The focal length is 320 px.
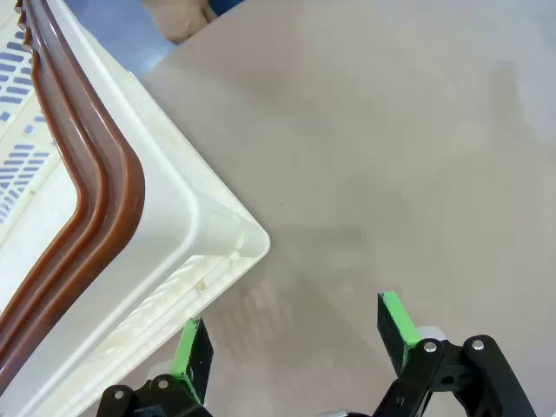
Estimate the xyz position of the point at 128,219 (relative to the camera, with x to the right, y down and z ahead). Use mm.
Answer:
(-34, 1, 65)

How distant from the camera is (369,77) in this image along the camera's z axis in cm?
27.4

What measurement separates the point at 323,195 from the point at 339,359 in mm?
140

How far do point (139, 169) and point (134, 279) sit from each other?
4.2 cm

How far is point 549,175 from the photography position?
0.771 ft

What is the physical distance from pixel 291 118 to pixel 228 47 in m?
0.113

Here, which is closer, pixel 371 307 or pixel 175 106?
pixel 371 307

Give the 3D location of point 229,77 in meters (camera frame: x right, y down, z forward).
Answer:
(-0.049, -0.136, 0.293)

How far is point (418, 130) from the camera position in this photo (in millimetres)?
261

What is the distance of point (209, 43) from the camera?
305mm

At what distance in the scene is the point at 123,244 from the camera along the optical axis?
6.6 cm

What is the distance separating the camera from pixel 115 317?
0.097 meters

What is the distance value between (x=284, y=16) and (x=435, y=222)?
262 millimetres

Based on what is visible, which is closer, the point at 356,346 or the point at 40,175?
the point at 356,346

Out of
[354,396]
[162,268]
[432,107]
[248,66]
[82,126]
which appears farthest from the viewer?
[248,66]

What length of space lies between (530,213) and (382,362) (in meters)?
0.199

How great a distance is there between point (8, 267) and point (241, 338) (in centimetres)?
33.2

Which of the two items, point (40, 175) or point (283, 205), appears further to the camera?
point (40, 175)

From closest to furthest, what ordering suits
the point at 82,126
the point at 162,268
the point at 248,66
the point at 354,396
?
the point at 82,126 < the point at 162,268 < the point at 354,396 < the point at 248,66

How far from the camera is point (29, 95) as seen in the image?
214mm

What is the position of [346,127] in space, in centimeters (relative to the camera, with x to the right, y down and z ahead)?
(6.0, -7.7, 27.0)

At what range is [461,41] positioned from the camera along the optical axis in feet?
0.873

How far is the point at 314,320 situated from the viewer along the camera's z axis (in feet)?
0.825
